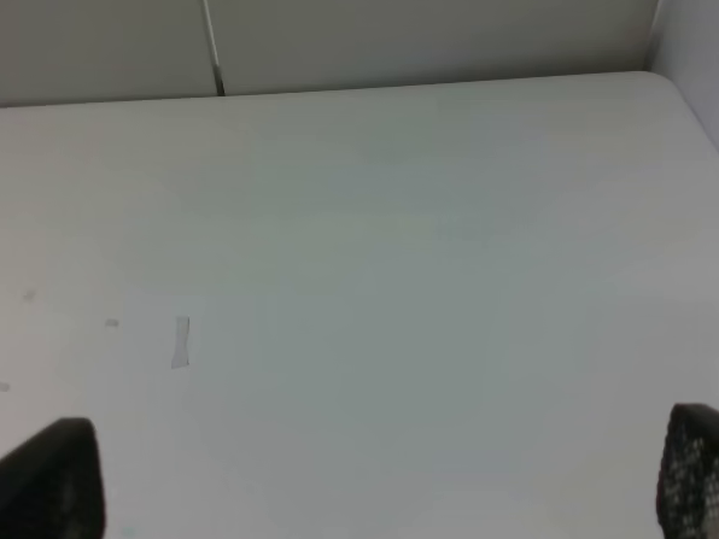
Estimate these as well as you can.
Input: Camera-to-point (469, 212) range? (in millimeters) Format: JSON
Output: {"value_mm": 561}
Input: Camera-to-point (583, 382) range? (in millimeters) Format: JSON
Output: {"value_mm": 448}
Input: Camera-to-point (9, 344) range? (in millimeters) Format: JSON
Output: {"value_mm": 477}
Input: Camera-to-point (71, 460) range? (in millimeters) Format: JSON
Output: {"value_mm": 114}
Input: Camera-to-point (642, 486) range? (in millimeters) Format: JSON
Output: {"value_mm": 397}
